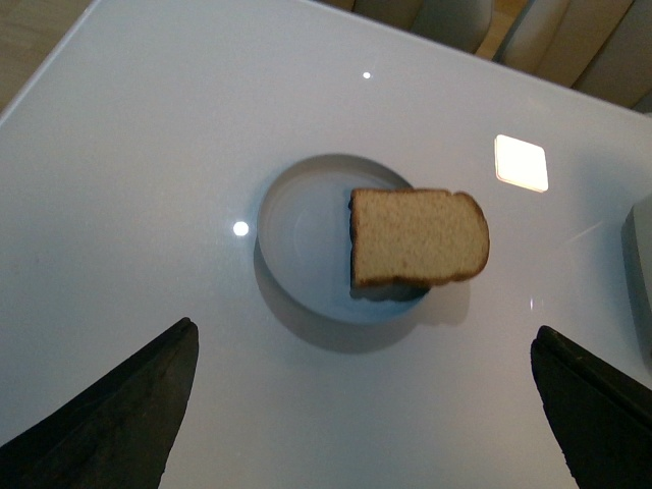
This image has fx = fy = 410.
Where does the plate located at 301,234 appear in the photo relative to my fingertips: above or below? The plate located at 301,234 appears above the fingertips in the photo.
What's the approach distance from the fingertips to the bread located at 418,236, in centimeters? Along where the gripper points, the separation between its tips and the bread located at 418,236 is 28.3 centimeters.
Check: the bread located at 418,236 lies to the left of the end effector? No
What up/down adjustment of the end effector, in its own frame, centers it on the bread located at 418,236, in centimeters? For the arm to point straight at the bread located at 418,236, its up/down shift in the gripper's own frame is 12.3 centimeters down.
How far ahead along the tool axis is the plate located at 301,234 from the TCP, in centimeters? Along the gripper's pointing direction, the plate located at 301,234 lies ahead of the fingertips by 29.0 centimeters.
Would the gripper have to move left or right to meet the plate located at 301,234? The lateral correction needed for the plate located at 301,234 is to the left.
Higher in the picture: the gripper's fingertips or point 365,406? The gripper's fingertips are higher in the picture.
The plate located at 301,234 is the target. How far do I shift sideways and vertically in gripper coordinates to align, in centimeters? In the end effector's frame, pointing the fingers straight at the plate located at 301,234 calls for a shift of 3.3 centimeters left and 12.4 centimeters down.
